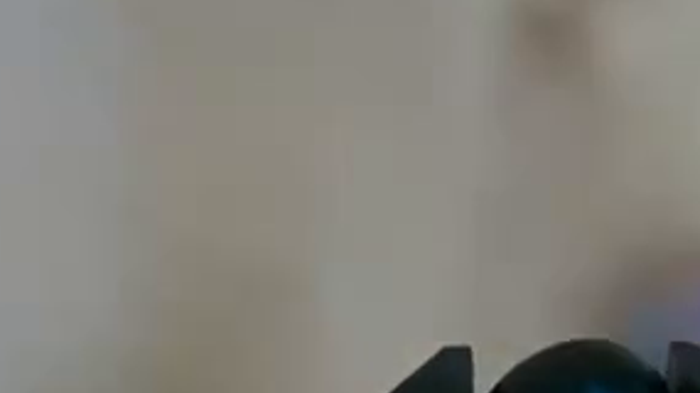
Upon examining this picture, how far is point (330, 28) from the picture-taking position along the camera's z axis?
204 millimetres

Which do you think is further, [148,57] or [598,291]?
[598,291]

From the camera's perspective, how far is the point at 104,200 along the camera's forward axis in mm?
213

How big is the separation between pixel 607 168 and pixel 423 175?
0.180ft

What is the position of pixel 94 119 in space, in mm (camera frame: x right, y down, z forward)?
(-61, -18, 206)

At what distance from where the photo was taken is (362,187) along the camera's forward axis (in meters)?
0.219

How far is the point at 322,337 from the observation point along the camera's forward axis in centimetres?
23.3

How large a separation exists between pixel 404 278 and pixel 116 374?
83 mm

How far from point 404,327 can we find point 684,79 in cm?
10.9

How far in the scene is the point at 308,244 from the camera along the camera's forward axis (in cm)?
22.3

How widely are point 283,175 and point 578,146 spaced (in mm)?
83

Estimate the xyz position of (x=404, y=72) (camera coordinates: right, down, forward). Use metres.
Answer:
(0.015, -0.032, 0.210)

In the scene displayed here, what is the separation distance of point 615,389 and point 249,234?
14.5 cm

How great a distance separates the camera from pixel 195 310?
226mm

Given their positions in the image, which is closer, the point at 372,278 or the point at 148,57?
the point at 148,57

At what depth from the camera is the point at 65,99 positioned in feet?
0.670

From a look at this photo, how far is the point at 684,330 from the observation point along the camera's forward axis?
24.7cm

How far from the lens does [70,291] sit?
220mm

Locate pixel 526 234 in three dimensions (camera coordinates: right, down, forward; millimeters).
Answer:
(52, 11, 229)

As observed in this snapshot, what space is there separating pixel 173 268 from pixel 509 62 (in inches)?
4.15
